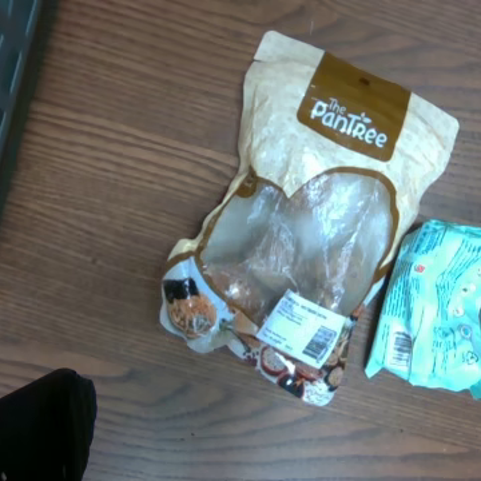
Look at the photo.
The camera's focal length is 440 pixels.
Q1. In the camera image, does the teal packet located at (456, 258) fail to be on the gripper's left?
A1. Yes

Q2. Rotate the picture so its left edge becomes the top. Is the teal packet located at (456, 258) now below or above the beige snack pouch?
A2. Below

Q3. A caption banner slides in from one edge of the photo. From which edge, top or bottom, must it come to cover the beige snack pouch before the teal packet located at (456, 258)?
A3. Top

Q4. If the arm reached for the image centre instead of the beige snack pouch, which way would it need to shift to reach the beige snack pouch, left or right?
A4. Right

